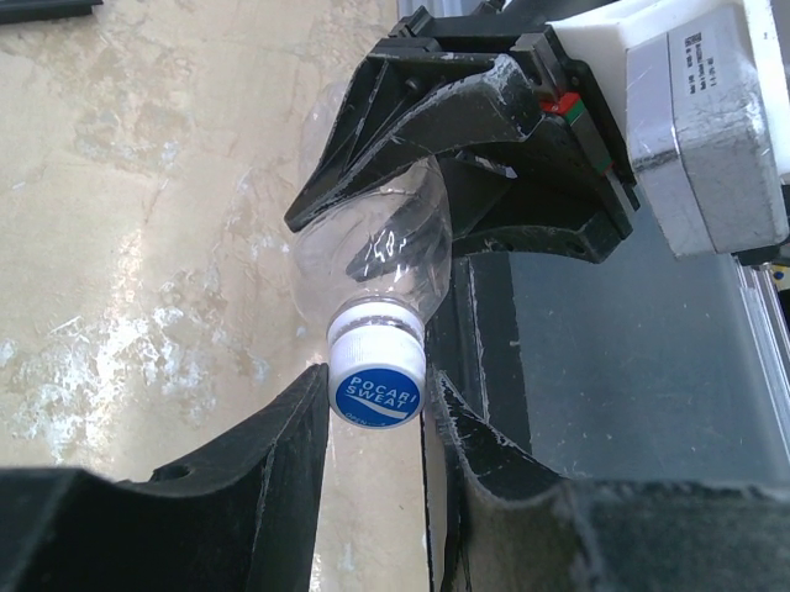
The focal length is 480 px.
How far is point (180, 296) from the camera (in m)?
0.38
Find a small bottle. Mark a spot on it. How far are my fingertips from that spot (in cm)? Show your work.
Where the fingertips would meet: pixel (376, 379), depth ~ 14.8 cm
Small bottle: pixel (372, 259), depth ~ 16.8 cm
Forward = object depth - fingertip depth = 16.8 - 14.8 = 2.0 cm
Right of the fingertips ~ -0.3 cm
Down from the fingertips ~ -3.8 cm
Total distance = sqrt(forward**2 + right**2 + down**2) = sqrt(2.0**2 + (-0.3)**2 + (-3.8)**2) = 4.3 cm
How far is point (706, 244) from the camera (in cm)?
11.1
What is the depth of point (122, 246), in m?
0.37
